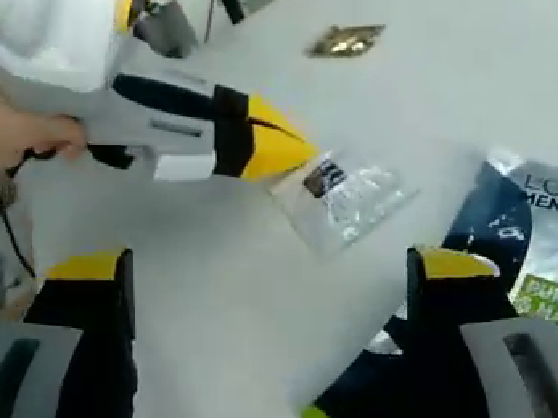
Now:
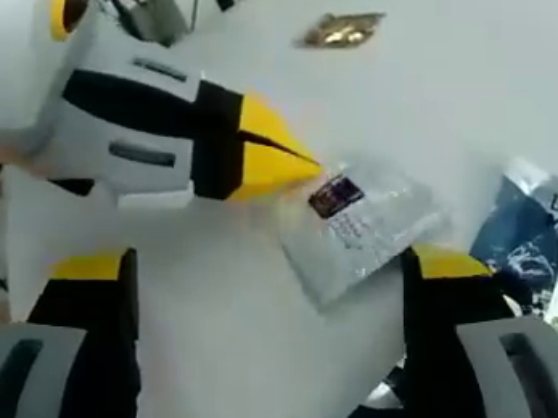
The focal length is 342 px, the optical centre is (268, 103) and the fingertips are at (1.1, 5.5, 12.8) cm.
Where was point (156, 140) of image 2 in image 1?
[186, 120]
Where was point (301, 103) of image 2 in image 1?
[307, 105]
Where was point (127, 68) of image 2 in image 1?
[157, 73]
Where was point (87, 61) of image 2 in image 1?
[126, 68]
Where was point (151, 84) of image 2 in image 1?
[178, 85]
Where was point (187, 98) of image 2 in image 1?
[207, 95]
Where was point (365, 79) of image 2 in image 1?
[365, 83]
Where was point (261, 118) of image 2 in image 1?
[266, 112]
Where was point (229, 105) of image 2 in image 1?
[238, 102]
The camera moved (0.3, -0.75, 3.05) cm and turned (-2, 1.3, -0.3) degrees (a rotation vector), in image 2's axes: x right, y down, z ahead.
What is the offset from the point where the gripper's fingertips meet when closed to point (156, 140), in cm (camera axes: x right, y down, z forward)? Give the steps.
Match in image 1: (186, 120)
Lens distortion: too large to triangulate
Estimated depth ≈ 13.3 cm
Right of the camera ≈ -4.5 cm
Down from the camera ≈ 1.5 cm
From the fingertips = (right, down, depth) - fingertips = (-4.5, 1.5, 13.3) - (1.1, 5.5, 12.8) = (-5.6, -4.0, 0.5) cm
Would the fingertips close on that exact spot? no
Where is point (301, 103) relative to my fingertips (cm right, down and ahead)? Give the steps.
Match in image 1: (307, 105)
Lens distortion: small
Corrected for the turn = (307, 105) rotated by (2, -1.3, 0.3) degrees = (299, 93)
Shift in y = 93 - 103 = -10 px
Pixels from centre = 93 - 103 = -10 px
Depth = (focal length × move down - pixels from centre × move ahead) / shift = (342 × (-0.75) - (-10) × 3.05) / (-10) = (-256.5 - (-30.5)) / (-10) = -226 / (-10) = 22.6 cm
Right of the camera = (x - centre x) × depth / focal length = (301 - 268) × 22.6 / 342 = 2.2 cm
Down from the camera = (y - centre y) × depth / focal length = (103 - 103) × 22.6 / 342 = 0.0 cm
From the fingertips = (right, down, depth) - fingertips = (2.2, 0.0, 22.6) - (1.1, 5.5, 12.8) = (1.1, -5.5, 9.8) cm
Would the fingertips close on that exact spot? no
